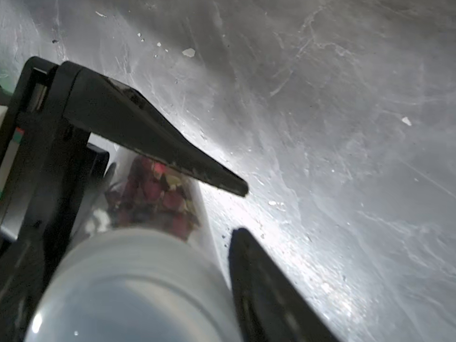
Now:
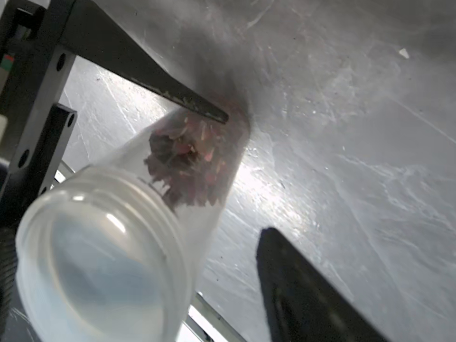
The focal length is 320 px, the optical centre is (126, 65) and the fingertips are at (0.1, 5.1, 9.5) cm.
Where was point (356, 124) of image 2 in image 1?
[371, 182]
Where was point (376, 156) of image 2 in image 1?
[393, 214]
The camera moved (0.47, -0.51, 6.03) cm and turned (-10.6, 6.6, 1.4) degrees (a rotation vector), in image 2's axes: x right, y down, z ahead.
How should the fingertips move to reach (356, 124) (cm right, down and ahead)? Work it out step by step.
Same point in image 1: (371, 182)
Lens distortion: small
Without the rotation = (371, 182) rotated by (10.6, -6.6, -1.4) degrees = (310, 108)
Parallax in x = 310 - 356 = -46 px
Pixels from centre = 310 - 126 = 184 px
Depth = (focal length · move right - pixels from centre · move ahead) / parallax = (320 · 0.47 - 184 · 6.03) / (-46) = (150.4 - 1109.52) / (-46) = -959.12 / (-46) = 20.9 cm
Right of the camera ≈ 15.0 cm
Down from the camera ≈ 3.6 cm
From the fingertips = (right, down, depth) - fingertips = (15.0, 3.6, 20.9) - (0.1, 5.1, 9.5) = (14.9, -1.5, 11.4) cm
Would the fingertips close on that exact spot? no
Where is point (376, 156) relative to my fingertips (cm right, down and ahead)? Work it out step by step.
Same point in image 1: (393, 214)
Lens distortion: small
Without the rotation = (393, 214) rotated by (10.6, -6.6, -1.4) degrees = (325, 133)
Parallax in x = 325 - 376 = -51 px
Pixels from centre = 325 - 126 = 199 px
Depth = (focal length · move right - pixels from centre · move ahead) / parallax = (320 · 0.47 - 199 · 6.03) / (-51) = (150.4 - 1199.97) / (-51) = -1049.57 / (-51) = 20.6 cm
Right of the camera ≈ 16.1 cm
Down from the camera ≈ 5.6 cm
From the fingertips = (right, down, depth) - fingertips = (16.1, 5.6, 20.6) - (0.1, 5.1, 9.5) = (16.0, 0.5, 11.1) cm
Would the fingertips close on that exact spot? no
